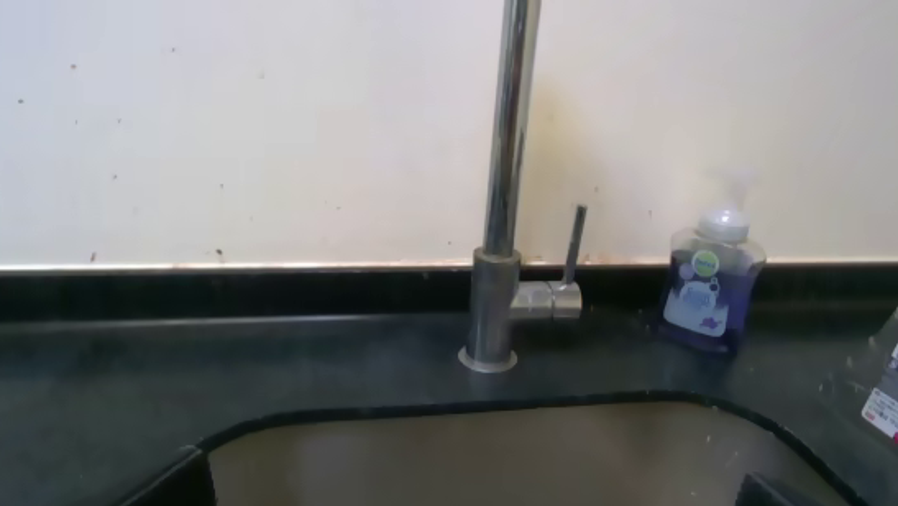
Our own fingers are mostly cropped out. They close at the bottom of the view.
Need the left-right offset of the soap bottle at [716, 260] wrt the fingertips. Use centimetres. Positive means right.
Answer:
+19.7
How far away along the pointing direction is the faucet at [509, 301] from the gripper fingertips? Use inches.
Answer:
11.2
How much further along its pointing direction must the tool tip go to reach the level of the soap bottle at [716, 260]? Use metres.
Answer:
0.343
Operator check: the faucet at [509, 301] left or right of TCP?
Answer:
right
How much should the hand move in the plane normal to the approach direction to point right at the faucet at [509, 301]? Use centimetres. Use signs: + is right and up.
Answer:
[+2.3, -11.4]
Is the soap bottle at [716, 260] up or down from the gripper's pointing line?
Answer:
down
